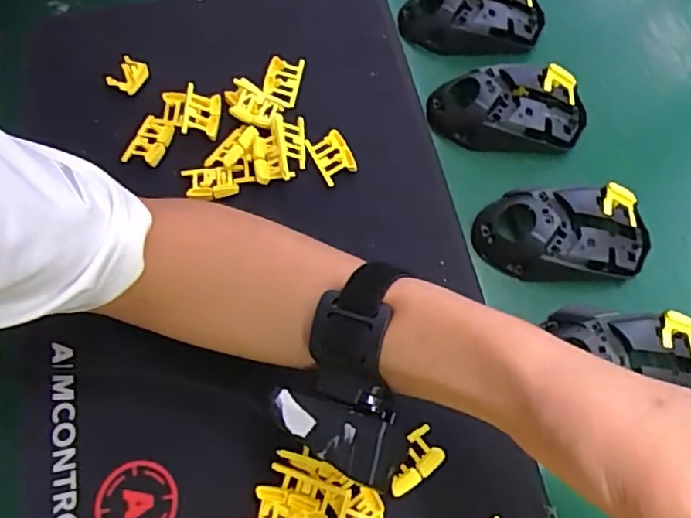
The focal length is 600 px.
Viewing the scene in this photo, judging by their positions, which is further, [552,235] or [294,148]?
[294,148]

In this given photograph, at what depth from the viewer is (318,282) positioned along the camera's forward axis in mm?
295

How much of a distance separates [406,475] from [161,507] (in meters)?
0.144

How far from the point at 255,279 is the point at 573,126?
0.970 feet

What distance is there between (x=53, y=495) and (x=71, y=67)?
328 millimetres

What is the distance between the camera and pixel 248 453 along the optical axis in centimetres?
35.6

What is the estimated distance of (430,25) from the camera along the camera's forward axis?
0.497 metres

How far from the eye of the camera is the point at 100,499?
0.352 metres

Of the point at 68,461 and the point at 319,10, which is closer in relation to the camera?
the point at 68,461

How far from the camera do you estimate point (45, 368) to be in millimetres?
380

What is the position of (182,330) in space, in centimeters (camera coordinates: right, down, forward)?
(-9.2, 4.0, 34.0)

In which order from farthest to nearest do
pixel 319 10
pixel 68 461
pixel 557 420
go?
pixel 319 10 > pixel 68 461 > pixel 557 420

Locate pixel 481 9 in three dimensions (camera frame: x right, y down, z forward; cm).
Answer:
(11.0, -20.1, 48.4)

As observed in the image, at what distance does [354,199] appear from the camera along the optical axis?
1.441ft

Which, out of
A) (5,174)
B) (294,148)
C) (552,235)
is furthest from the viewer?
(294,148)

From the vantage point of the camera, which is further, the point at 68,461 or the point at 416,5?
the point at 416,5

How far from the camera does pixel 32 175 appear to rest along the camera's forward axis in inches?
10.37

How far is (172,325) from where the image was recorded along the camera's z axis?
341 millimetres

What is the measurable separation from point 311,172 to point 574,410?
0.900 ft

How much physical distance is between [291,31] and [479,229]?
0.222m

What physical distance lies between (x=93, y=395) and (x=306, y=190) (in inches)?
7.75

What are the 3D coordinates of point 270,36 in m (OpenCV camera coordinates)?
(-0.060, -0.178, 0.481)

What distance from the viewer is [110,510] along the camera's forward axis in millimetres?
350
